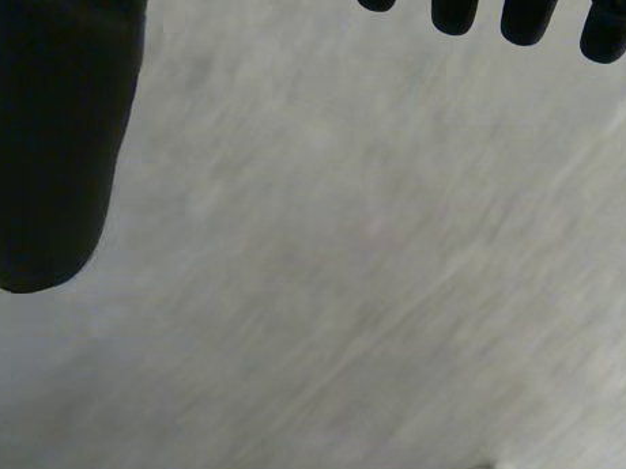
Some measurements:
which is deeper the point at (328, 91) or the point at (238, 325)
The point at (238, 325)
What's the spatial distance between the point at (238, 325) and the point at (328, 91)?
36.0 centimetres
how much further back is the point at (615, 337) compared to the point at (419, 19)
34.6 centimetres
How far is the point at (406, 125) from me, looking through this camera?
71.5 centimetres
